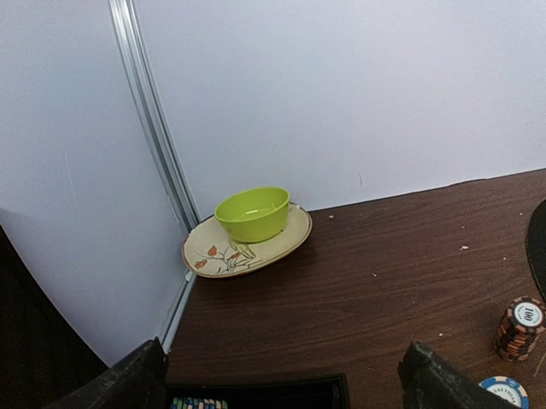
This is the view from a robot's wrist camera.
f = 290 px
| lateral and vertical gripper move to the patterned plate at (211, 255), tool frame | 11 centimetres left / 14 centimetres down. |
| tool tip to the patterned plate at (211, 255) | 34 centimetres. |
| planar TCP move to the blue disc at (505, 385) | 14 centimetres right / 6 centimetres down. |
